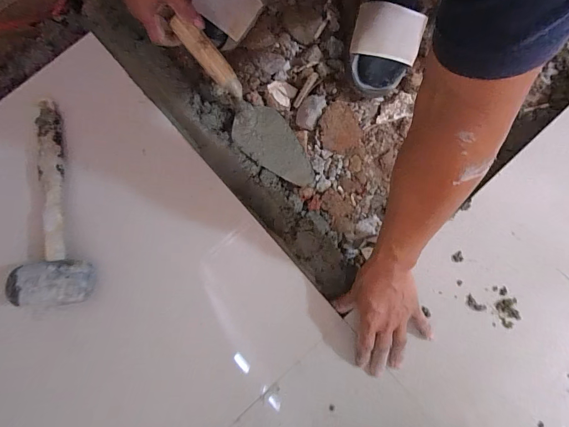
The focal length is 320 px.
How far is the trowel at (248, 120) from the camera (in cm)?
49.0
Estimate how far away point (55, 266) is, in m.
0.43
